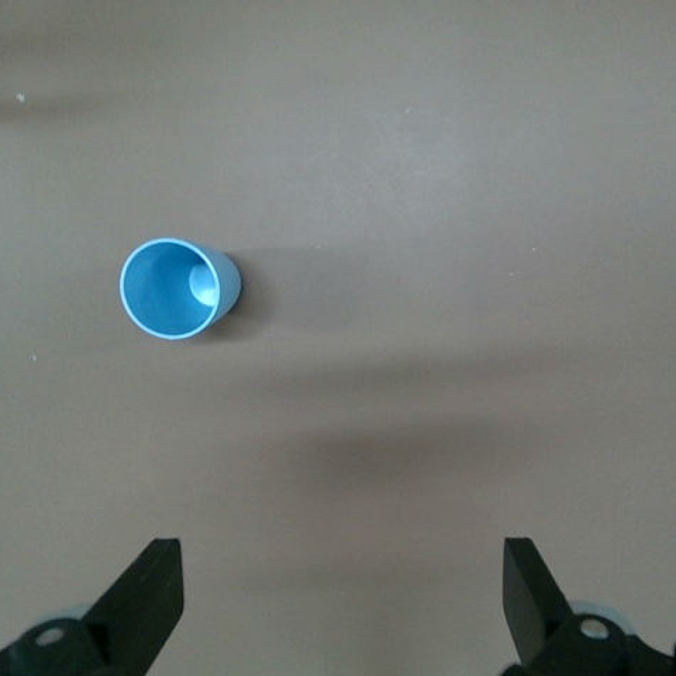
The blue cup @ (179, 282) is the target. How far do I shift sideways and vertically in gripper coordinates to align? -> Left by 17.4 cm, up by 8.9 cm.
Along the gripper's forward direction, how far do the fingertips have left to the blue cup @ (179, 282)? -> 34.6 cm.
